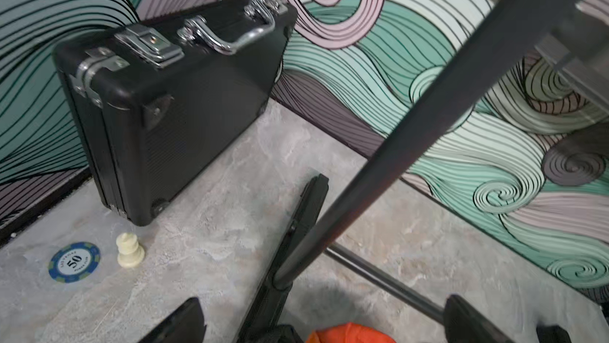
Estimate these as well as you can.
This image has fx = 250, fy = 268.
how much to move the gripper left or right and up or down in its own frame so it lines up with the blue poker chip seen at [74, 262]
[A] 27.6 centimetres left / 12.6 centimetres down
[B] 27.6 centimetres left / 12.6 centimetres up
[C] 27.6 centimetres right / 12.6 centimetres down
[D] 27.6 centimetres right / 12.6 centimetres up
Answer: A
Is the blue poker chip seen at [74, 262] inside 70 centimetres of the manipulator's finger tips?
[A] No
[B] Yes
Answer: B
